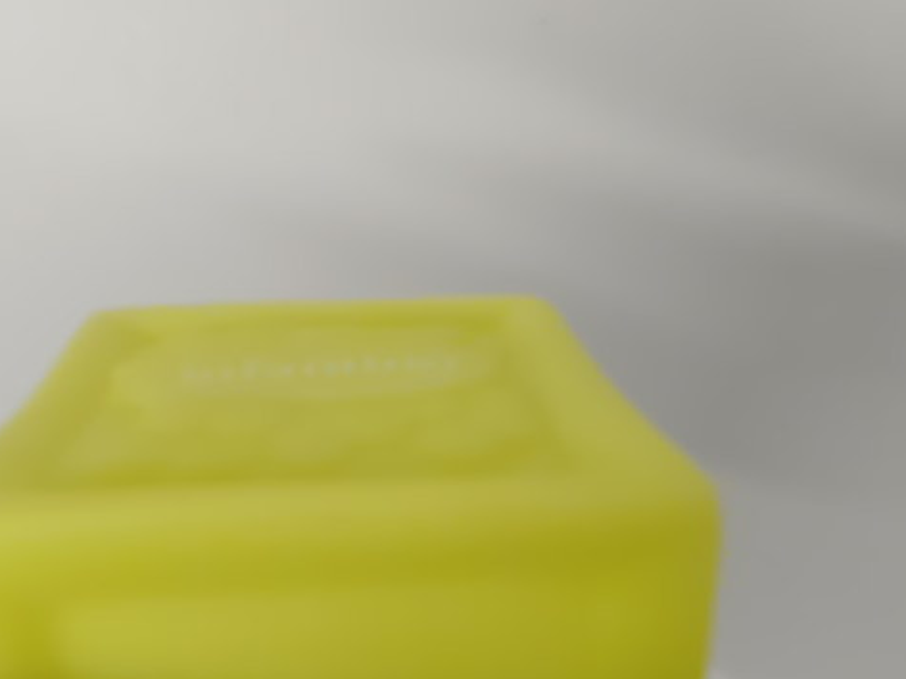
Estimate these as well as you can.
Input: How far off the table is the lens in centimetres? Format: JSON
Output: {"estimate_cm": 29.7}
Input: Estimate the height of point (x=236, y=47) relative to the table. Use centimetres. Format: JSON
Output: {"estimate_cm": 0.0}
